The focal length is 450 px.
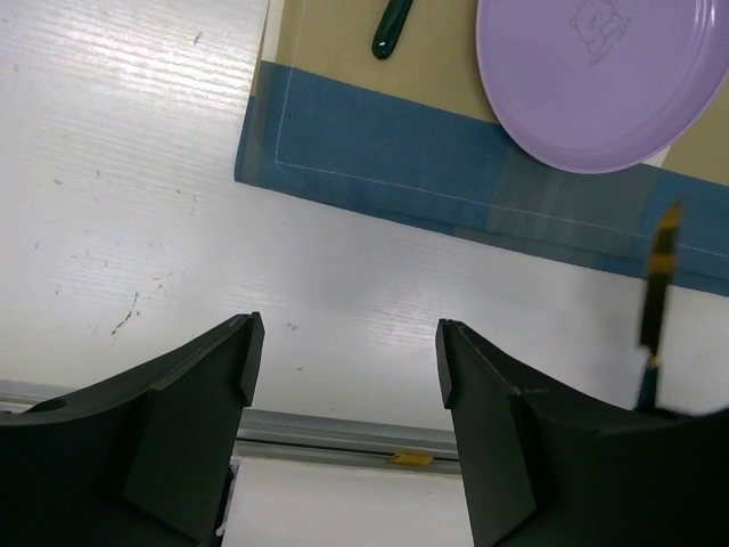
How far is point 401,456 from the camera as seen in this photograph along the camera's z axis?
1.405 ft

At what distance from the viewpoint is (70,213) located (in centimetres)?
30.3

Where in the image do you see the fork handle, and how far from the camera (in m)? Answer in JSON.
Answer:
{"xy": [393, 27], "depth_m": 0.291}

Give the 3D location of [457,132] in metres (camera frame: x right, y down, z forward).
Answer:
(0.068, -0.106, 0.326)

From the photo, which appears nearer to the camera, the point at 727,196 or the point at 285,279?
the point at 285,279

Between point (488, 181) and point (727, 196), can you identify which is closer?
point (488, 181)

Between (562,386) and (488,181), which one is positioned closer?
(562,386)

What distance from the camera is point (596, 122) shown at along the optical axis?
13.41 inches

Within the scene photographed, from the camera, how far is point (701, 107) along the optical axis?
1.082 ft

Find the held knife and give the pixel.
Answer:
[655,296]

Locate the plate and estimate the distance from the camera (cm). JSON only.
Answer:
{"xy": [592, 80], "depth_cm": 32.9}

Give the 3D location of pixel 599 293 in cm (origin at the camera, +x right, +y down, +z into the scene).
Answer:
(21.1, 1.4, 39.8)

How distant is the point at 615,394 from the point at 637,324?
79 mm

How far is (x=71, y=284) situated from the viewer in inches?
12.59

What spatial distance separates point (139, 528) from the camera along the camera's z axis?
0.260 ft

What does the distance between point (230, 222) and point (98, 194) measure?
8.8 cm

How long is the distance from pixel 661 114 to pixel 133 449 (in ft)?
1.361

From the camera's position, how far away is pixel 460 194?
34.4 centimetres

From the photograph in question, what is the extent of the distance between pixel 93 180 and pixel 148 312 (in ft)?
0.332

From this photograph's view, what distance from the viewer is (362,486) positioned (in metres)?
0.423
